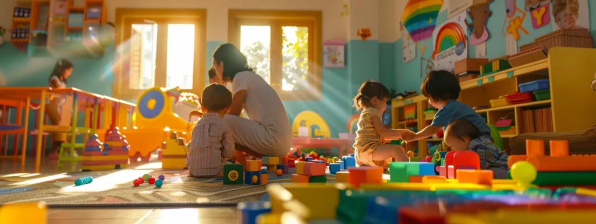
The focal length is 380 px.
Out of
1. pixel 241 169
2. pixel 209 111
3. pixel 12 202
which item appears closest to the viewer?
pixel 12 202

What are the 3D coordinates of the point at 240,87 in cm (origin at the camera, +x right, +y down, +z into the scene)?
(-35, -15, 231)

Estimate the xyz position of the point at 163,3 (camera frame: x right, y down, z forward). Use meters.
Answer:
(-1.94, -1.57, 5.46)

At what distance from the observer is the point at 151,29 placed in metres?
5.59

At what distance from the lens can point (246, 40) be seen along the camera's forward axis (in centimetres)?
563

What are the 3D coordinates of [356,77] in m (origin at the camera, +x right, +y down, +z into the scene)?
(0.83, -0.48, 5.34)

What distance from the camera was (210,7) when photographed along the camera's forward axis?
5465mm

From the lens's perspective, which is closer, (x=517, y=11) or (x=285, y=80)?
(x=517, y=11)

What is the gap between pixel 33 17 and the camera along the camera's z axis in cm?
526

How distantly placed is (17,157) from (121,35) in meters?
2.04

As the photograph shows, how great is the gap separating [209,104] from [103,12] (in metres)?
4.11

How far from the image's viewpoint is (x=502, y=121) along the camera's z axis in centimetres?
288

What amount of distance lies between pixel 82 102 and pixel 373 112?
3151 mm

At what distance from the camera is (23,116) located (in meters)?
5.34

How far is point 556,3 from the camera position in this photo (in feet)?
8.75

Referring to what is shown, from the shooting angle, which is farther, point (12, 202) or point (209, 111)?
point (209, 111)

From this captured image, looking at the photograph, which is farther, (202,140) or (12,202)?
(202,140)

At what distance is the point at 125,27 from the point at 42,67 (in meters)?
1.26

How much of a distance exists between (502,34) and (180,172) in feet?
9.45

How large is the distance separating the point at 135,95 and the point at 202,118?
3796 millimetres

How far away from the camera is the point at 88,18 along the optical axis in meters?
5.22

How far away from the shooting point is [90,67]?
5.37 meters

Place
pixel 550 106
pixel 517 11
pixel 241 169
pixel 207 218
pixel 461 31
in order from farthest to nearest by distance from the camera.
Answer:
pixel 461 31 > pixel 517 11 > pixel 550 106 > pixel 241 169 > pixel 207 218
